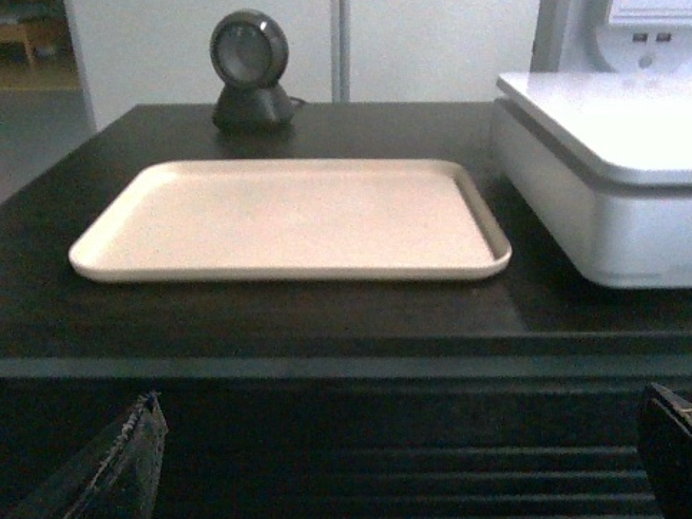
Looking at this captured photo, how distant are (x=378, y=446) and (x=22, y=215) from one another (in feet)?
1.18

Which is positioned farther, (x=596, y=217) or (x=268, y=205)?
(x=268, y=205)

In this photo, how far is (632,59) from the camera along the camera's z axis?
61.3 cm

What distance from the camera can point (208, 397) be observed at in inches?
13.20

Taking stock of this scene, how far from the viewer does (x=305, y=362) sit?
33.6cm

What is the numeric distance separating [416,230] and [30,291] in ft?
0.90

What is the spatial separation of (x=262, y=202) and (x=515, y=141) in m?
0.22

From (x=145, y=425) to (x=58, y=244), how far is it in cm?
39.6

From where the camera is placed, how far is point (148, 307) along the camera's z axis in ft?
1.17

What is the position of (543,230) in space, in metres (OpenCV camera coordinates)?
(0.152, -0.022, 0.444)

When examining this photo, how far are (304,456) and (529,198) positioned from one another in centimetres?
25.8

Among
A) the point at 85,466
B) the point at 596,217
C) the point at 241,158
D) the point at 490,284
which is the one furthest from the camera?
the point at 241,158

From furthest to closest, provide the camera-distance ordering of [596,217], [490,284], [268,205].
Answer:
[268,205]
[490,284]
[596,217]

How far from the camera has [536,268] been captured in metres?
0.39

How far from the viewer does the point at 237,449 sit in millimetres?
347

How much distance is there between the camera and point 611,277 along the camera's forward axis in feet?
1.09

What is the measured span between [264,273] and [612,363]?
22.0cm

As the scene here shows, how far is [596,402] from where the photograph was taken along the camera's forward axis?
336mm

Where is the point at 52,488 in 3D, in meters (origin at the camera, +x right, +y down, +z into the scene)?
(-0.039, 0.031, 0.075)

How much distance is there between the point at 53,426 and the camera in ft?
1.16

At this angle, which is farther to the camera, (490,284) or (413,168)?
(413,168)

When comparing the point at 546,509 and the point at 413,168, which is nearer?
the point at 546,509

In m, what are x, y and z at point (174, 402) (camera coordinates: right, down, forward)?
(-0.102, 0.085, 0.337)
